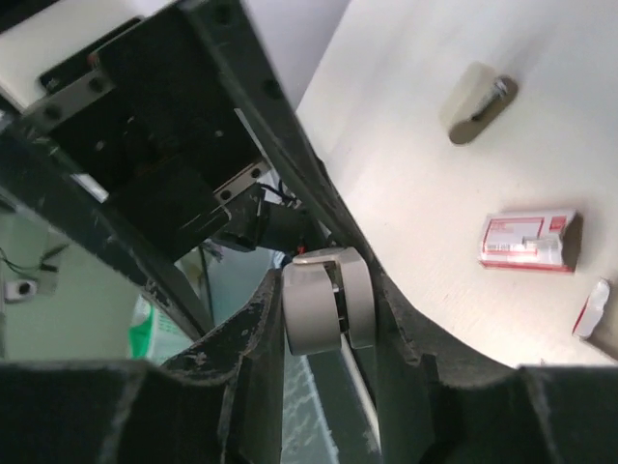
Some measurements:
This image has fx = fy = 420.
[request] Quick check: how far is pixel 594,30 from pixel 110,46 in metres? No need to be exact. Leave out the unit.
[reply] 0.31
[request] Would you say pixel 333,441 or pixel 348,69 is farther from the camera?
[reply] pixel 348,69
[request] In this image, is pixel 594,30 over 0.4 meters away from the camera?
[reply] no
